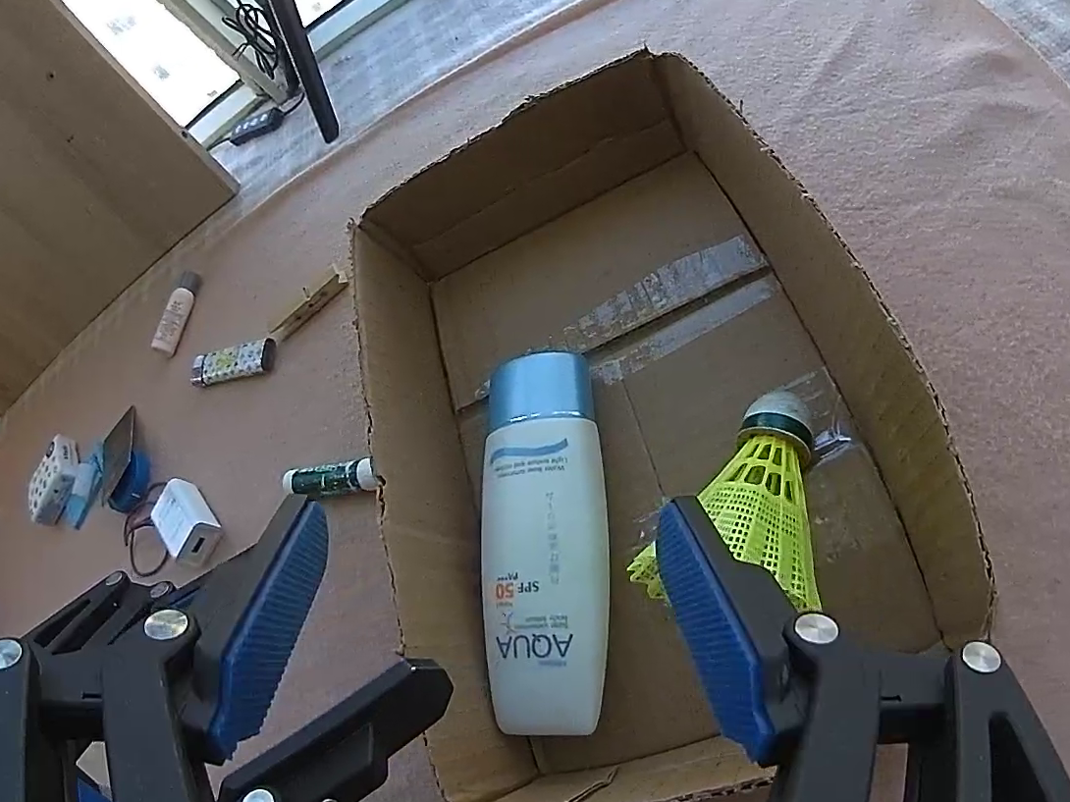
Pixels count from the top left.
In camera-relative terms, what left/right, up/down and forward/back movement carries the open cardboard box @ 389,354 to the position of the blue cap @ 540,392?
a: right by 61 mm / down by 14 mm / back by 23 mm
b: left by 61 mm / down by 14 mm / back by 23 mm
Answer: a
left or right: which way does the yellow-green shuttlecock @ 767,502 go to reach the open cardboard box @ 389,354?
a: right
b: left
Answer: b
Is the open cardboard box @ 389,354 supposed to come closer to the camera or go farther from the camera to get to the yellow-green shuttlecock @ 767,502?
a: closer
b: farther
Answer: a
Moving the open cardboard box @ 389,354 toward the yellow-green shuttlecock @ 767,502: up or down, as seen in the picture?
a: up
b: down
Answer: b
